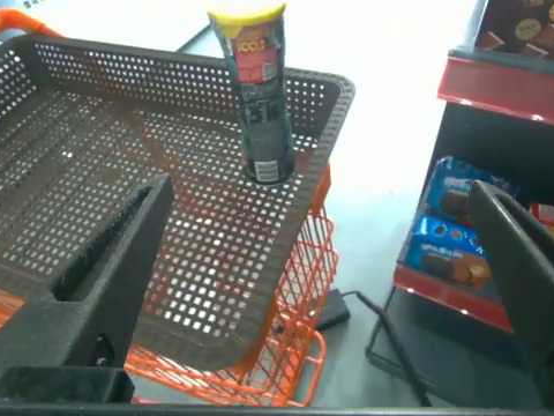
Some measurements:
Prompt: How far is the spot at pixel (50, 79) from me, looking through this camera, in mm?
Response: 587

Prompt: Find which of the spot at pixel (51, 76) and the spot at pixel (47, 265) lies farther from the camera.
Response: spot at pixel (51, 76)

Prompt: depth from camera for the spot at pixel (14, 51)
Give it in mm.
Response: 553

